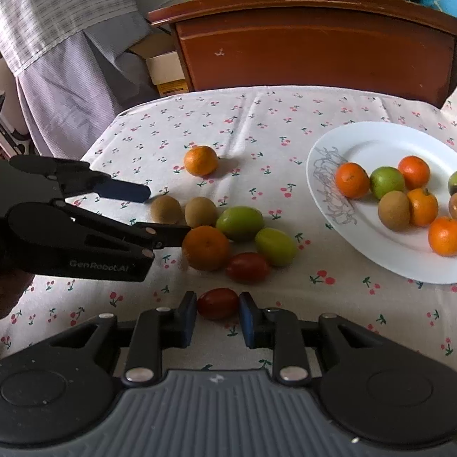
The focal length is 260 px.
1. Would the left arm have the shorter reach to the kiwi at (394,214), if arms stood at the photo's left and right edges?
No.
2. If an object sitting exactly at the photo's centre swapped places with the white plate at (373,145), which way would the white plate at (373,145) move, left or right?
Left.
